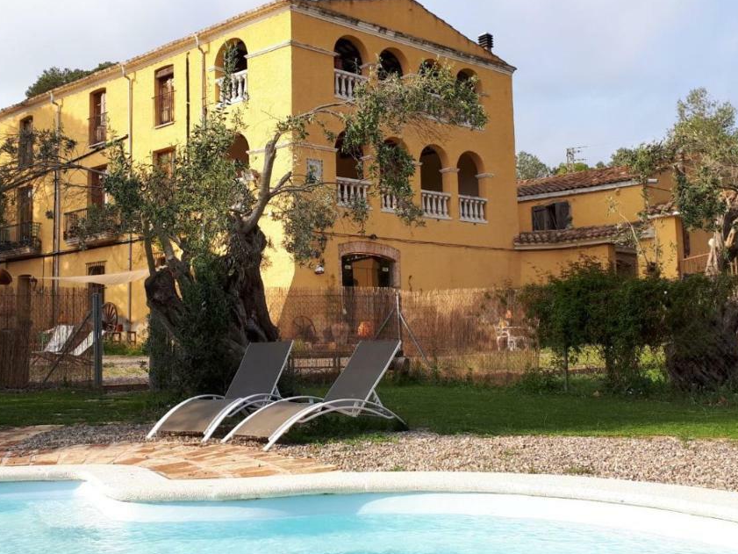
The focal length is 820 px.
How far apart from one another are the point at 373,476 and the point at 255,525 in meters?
0.92

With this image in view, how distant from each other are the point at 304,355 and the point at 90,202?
551 inches

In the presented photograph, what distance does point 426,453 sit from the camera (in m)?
7.18

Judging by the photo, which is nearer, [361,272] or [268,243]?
[268,243]

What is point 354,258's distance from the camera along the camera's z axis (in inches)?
902

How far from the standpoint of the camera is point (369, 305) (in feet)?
52.1

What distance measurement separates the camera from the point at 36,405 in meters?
11.8

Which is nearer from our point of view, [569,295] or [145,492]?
[145,492]

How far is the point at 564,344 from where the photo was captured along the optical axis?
515 inches

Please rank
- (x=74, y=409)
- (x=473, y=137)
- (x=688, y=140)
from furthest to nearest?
(x=473, y=137), (x=688, y=140), (x=74, y=409)

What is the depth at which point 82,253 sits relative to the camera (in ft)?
85.9

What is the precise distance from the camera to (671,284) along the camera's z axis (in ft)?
39.8

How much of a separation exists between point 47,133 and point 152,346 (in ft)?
13.5

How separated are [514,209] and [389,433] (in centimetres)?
1819

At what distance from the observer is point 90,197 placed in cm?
2609

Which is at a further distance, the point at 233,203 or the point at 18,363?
the point at 18,363

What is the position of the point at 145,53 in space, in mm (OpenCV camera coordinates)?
(-6707, -6711, 24198)

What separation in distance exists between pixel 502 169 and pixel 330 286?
26.7 ft

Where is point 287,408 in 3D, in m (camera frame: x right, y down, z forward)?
(-0.82, 1.31, 8.18)

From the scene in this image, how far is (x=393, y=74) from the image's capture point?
11.0 metres

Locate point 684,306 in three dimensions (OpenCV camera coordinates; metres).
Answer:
(4.44, 0.42, 11.94)

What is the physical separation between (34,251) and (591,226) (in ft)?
61.8

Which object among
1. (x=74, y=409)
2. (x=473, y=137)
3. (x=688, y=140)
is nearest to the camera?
(x=74, y=409)
